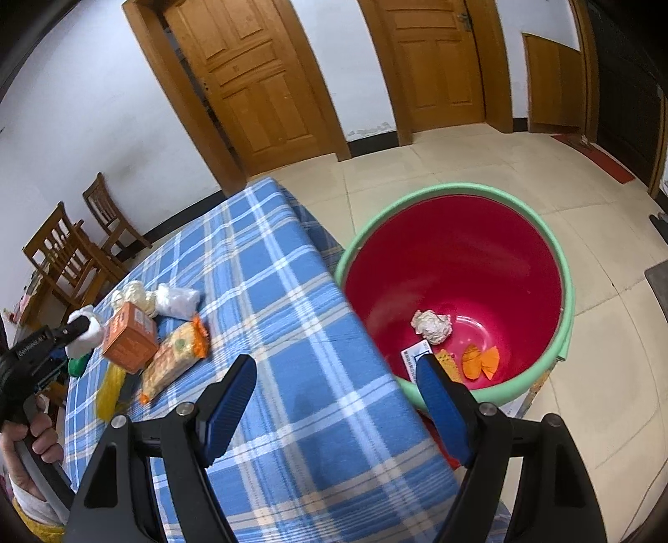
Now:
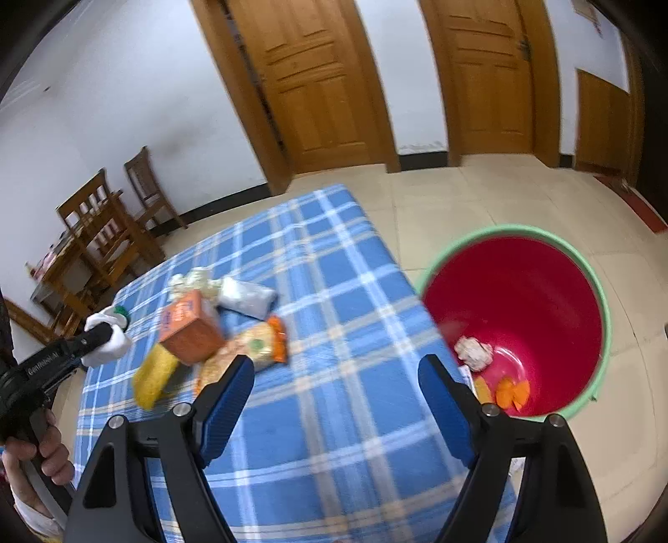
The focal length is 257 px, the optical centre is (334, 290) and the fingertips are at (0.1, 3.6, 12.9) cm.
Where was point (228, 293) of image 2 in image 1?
[161, 300]
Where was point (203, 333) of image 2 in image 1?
[136, 340]
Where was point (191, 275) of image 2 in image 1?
[127, 289]
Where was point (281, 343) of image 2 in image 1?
[203, 339]
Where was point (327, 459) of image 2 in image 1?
[247, 449]
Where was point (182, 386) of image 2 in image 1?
[136, 395]
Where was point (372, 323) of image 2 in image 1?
[282, 307]
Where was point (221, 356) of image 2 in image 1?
[156, 359]
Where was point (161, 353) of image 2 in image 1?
[112, 366]
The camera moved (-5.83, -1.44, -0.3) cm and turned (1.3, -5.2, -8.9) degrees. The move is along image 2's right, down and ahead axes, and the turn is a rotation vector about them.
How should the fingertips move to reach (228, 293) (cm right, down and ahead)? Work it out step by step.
Match in image 1: (161, 300)
Lens distortion: too large to triangulate
Depth by eye ≈ 26.3 cm
Right of the camera ≈ -11.6 cm
Down from the camera ≈ 0.3 cm
From the fingertips = (right, down, depth) - fingertips = (-11.6, 0.3, 26.3) - (0.1, 3.6, 12.9) = (-11.7, -3.3, 13.4) cm
Is that point where the fingertips would close? no
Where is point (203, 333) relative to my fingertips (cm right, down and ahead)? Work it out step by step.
Match in image 1: (136, 340)
Lens distortion: too large to triangulate
Depth by eye ≈ 20.3 cm
Right of the camera ≈ -11.5 cm
Down from the camera ≈ 3.8 cm
From the fingertips = (right, down, depth) - fingertips = (-11.5, 3.8, 20.3) - (0.1, 3.6, 12.9) = (-11.6, 0.2, 7.4) cm
Is that point where the fingertips would close? no
